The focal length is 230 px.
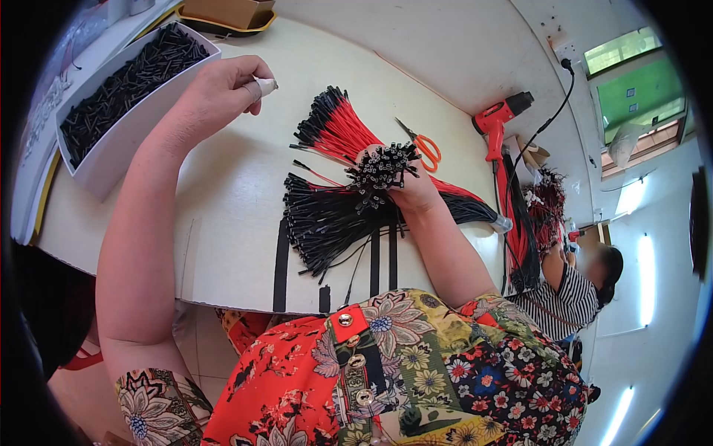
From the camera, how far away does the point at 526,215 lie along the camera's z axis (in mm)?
595

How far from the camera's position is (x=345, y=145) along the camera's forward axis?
31.9 centimetres

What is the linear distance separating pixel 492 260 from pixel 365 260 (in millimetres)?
391

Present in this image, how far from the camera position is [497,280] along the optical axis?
50.1 centimetres

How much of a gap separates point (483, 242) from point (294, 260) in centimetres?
44.7

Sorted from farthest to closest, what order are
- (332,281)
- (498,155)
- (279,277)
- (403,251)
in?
1. (498,155)
2. (403,251)
3. (332,281)
4. (279,277)

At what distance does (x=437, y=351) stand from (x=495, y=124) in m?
0.72

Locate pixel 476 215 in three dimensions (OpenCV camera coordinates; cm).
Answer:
(25.2, -2.1, 44.7)

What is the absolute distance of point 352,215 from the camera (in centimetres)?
29.9

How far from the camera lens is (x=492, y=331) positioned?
7.34 inches

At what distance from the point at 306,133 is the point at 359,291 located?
0.23 m

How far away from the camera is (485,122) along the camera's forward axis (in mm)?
622

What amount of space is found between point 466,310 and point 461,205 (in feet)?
0.72

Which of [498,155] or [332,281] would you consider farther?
[498,155]

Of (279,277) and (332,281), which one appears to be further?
(332,281)

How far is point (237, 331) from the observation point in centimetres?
36.6

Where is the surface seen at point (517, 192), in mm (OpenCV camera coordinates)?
(530, -110, 629)

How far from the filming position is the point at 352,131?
32.4 cm

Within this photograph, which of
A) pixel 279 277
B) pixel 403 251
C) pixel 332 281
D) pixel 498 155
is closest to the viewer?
pixel 279 277

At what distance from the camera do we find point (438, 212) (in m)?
0.31

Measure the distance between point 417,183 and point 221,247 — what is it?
9.32 inches

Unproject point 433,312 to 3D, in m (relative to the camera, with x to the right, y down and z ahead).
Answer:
(0.074, 0.087, 0.207)
